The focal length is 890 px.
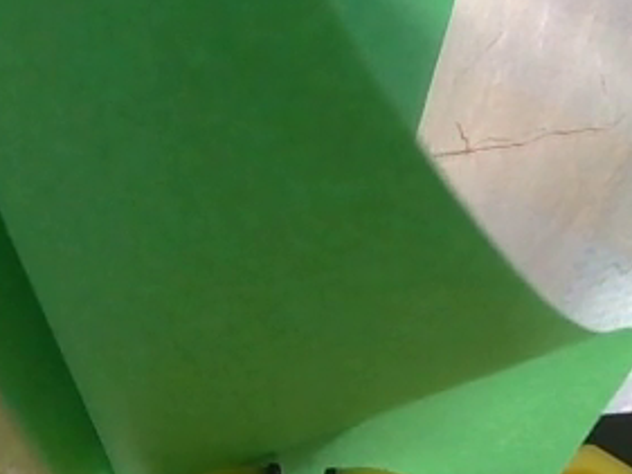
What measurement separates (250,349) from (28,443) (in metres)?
0.023

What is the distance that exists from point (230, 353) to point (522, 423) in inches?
1.65

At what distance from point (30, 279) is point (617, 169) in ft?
0.481

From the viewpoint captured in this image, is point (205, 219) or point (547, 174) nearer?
point (205, 219)

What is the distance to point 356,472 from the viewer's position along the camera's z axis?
87 millimetres

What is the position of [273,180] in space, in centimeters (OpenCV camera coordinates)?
(-0.4, -0.5, 7.7)

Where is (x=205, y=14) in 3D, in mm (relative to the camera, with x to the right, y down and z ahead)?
(-9, -17, 68)

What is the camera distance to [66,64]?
2.49 inches

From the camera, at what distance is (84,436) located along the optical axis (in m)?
0.090

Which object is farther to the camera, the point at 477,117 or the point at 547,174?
the point at 547,174

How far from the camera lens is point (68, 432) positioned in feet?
0.288

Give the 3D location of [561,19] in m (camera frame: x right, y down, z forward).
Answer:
(0.037, -0.033, 0.134)

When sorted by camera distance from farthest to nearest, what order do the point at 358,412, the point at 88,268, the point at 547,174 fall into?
the point at 547,174
the point at 358,412
the point at 88,268

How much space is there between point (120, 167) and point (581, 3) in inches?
3.69

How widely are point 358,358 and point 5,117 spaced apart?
0.044m

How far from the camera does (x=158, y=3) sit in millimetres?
65

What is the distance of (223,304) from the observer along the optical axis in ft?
0.266

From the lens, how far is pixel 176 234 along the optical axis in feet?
0.247

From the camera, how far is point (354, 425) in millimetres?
96

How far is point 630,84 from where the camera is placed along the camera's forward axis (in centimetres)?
17.2

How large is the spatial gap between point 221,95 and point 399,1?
3.5cm

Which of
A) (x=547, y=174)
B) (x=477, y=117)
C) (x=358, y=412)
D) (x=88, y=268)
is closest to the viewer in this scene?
(x=88, y=268)

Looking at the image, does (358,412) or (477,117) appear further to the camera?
(477,117)
